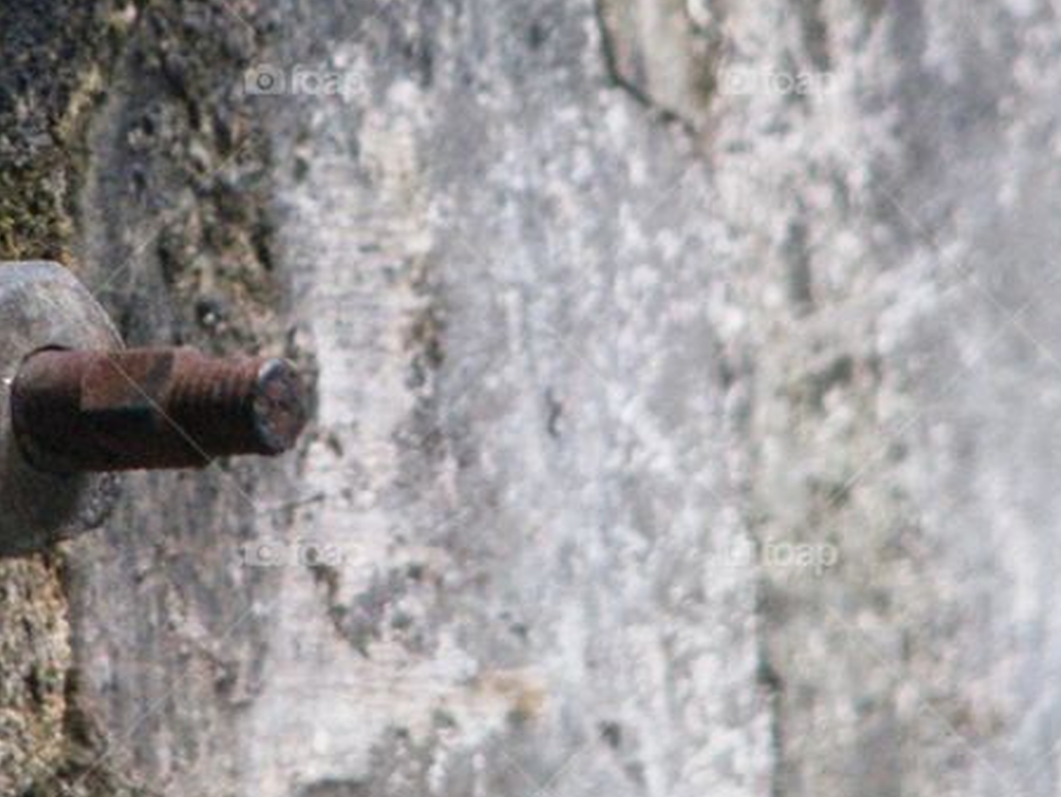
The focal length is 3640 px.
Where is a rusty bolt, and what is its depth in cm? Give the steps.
Location: (152, 409)
Endpoints: (12, 411), (305, 406)
Size in the image = √((305 − 12)² + (411 − 406)²) = 293 px
True size ≈ 2.6 cm
Depth = focal length × true size ÷ size in the image = 3640 × 2.6 ÷ 293 = 32.3 cm
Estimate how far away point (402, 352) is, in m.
0.414
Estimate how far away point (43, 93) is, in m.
0.381
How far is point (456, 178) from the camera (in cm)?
42.0
